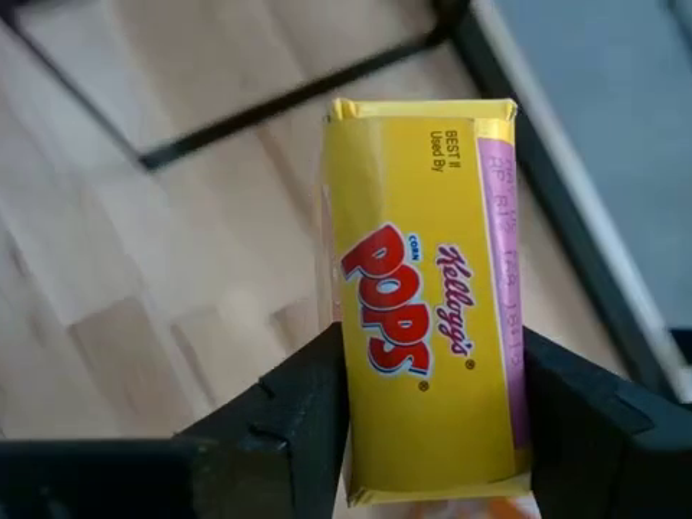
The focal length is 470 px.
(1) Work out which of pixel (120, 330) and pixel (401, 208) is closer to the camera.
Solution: pixel (401, 208)
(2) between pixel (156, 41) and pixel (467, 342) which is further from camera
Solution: pixel (156, 41)
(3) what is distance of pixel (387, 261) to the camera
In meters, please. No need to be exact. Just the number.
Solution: 0.08
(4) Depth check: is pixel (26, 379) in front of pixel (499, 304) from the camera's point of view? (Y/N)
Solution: N
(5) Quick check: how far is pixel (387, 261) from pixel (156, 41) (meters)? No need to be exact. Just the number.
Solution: 0.26
